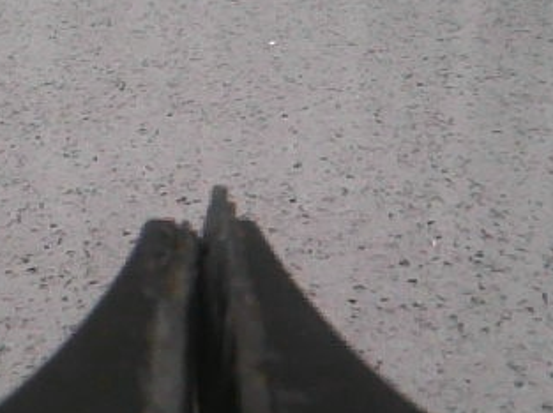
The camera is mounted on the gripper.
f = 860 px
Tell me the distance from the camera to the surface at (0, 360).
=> 20.4 cm
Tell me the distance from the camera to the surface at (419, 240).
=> 24.7 cm
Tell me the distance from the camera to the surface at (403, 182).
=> 27.0 cm
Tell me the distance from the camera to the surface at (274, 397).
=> 7.8 cm
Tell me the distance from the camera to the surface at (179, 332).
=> 9.1 cm
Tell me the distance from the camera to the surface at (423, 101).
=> 31.4 cm
